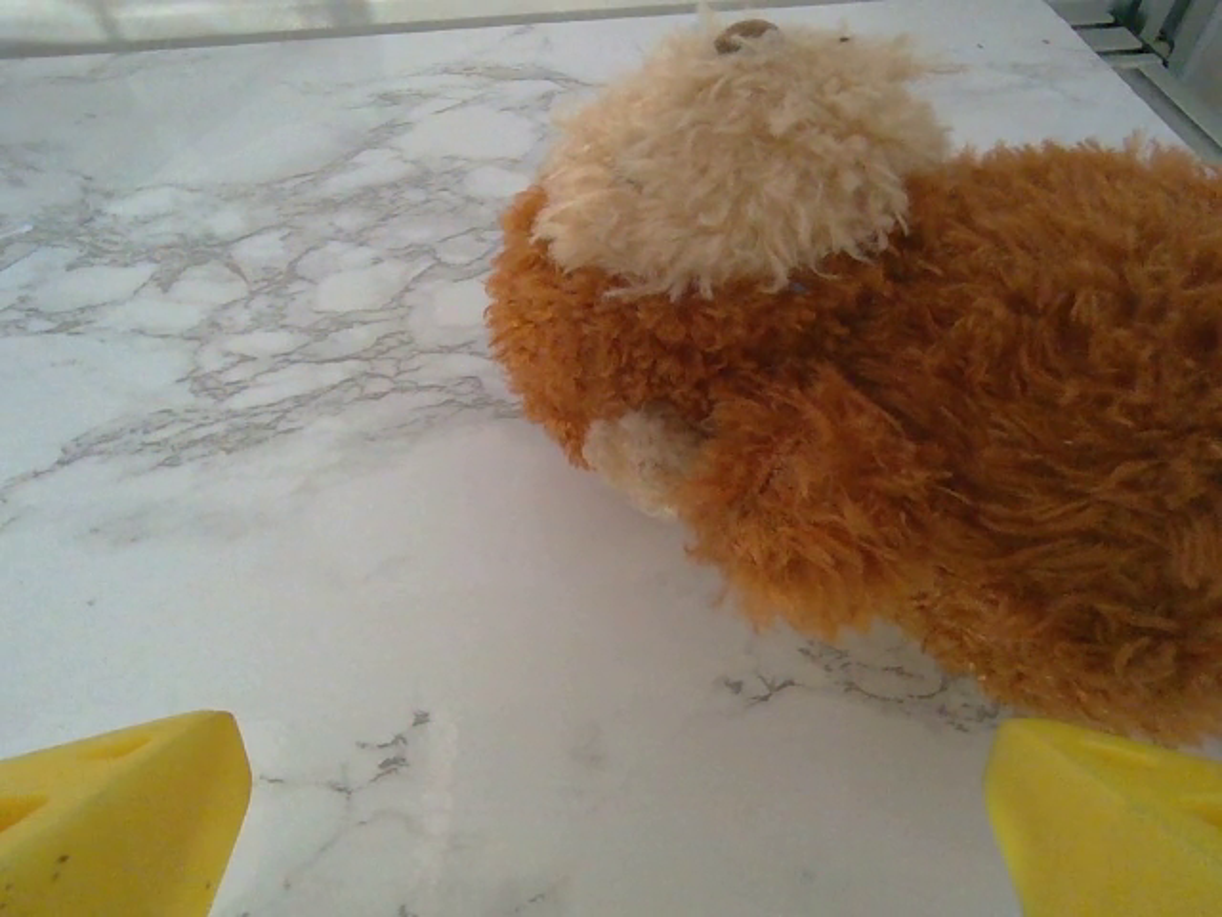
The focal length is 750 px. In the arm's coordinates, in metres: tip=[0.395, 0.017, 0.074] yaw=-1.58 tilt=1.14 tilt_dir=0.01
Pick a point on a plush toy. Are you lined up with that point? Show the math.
Plush toy: pixel (860, 383)
Where the gripper would land if it went straight down: (630, 869)
Gap right in the image: about 0.040 m
Gap up in the image: about 0.054 m
Image right, in the arm's axes = (cos(yaw), sin(yaw)) = (cos(-1.58), sin(-1.58)) = (-0.009, -1.000)
Image up, in the arm's axes = (-sin(yaw), cos(yaw)) = (1.000, -0.009)
Move = gap right * image right + gap up * image up = 0.040 * (-0.009, -1.000) + 0.054 * (1.000, -0.009) = (0.054, -0.040) m
Goal = tip + move = (0.395, 0.017) + (0.054, -0.040) = (0.449, -0.023) m
Length of the move = sqrt(0.054^2 + (-0.040)^2) = 0.067 m
Lined up (within 0.02 m)? 0.067 >= 0.02, so no
